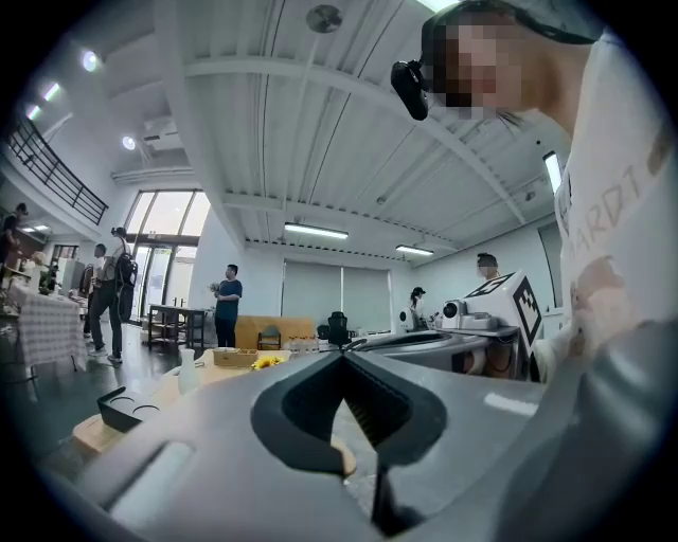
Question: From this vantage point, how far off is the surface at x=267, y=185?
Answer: about 7.0 feet

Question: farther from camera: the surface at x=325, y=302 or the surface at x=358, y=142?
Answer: the surface at x=325, y=302

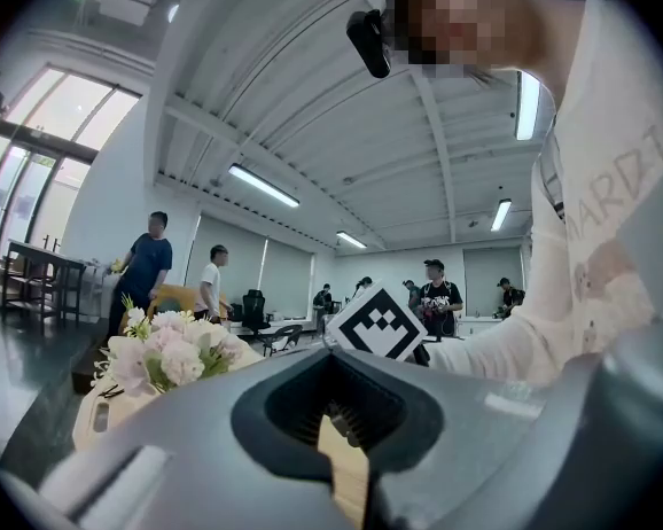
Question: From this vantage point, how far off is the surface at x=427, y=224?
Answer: about 11.9 feet

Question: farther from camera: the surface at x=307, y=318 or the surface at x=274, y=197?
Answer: the surface at x=307, y=318

